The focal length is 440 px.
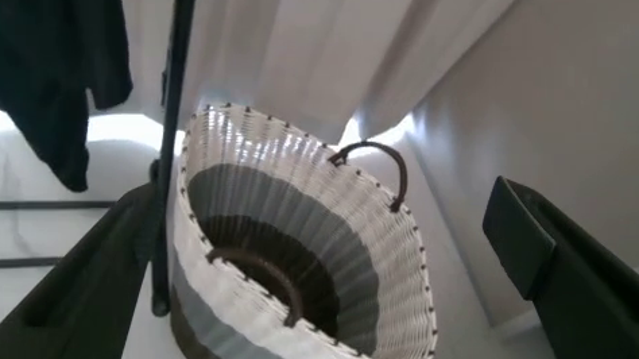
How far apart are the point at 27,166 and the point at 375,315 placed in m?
0.888

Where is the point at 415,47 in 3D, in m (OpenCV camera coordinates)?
(0.264, -0.362, 1.243)

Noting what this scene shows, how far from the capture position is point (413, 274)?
0.732m

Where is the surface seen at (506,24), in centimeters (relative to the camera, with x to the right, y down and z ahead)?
(53.0, -43.8, 129.5)

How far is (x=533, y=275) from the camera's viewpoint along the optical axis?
0.179 m

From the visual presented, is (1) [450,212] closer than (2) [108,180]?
No

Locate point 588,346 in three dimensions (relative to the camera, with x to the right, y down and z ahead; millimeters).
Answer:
(89, 56, 147)

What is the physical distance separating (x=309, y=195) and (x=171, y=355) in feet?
1.534

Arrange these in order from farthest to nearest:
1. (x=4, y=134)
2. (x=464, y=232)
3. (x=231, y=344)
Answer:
(x=464, y=232)
(x=4, y=134)
(x=231, y=344)

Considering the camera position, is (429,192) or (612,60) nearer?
(612,60)

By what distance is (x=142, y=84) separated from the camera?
43.00 inches

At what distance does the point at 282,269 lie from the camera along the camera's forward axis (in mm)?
988

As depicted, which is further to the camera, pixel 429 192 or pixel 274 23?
pixel 429 192

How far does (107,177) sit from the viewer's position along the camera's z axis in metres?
1.083

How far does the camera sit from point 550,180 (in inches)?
45.89

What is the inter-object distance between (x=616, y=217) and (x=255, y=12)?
96.2cm

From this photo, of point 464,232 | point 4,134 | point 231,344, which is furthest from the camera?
point 464,232

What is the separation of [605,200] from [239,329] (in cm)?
90.4

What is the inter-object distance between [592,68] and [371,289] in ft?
2.552

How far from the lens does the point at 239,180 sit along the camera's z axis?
35.04 inches

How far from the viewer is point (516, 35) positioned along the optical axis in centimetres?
127.2

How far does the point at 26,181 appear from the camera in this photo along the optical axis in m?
0.998

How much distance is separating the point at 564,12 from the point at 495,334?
2.862ft
